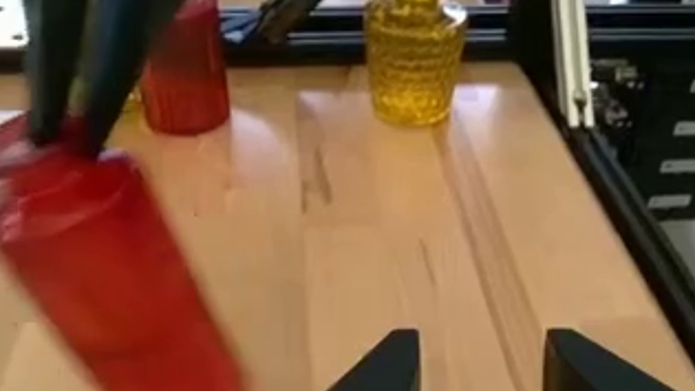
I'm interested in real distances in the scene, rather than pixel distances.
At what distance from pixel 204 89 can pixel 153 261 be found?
27.6 centimetres

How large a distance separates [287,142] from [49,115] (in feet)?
0.939

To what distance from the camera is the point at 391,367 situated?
8.8 centimetres

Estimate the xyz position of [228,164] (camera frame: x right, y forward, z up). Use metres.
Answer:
(-0.077, 0.480, 0.020)

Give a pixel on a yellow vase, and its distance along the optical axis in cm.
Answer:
[411,47], 48.9 cm

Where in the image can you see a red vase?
(182, 58)

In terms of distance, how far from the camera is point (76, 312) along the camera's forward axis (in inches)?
9.13

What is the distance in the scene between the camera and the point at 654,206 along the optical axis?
2.271 ft

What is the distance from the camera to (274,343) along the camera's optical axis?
1.171 ft

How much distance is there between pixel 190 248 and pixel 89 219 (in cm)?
19.7

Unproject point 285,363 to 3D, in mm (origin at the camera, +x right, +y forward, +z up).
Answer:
(-29, 348, -82)

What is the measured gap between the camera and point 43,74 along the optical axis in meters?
0.217

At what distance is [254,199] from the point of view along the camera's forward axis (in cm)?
45.0

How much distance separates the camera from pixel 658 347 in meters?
0.353

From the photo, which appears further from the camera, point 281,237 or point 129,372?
point 281,237

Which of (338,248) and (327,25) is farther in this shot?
(327,25)

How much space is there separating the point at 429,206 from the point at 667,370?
172mm

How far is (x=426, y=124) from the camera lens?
522 millimetres

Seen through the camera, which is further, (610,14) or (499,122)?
(610,14)
